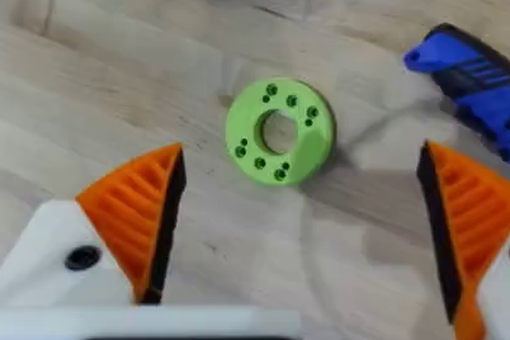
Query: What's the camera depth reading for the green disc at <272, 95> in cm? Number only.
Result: 37.6
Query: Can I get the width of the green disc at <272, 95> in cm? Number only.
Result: 8.9
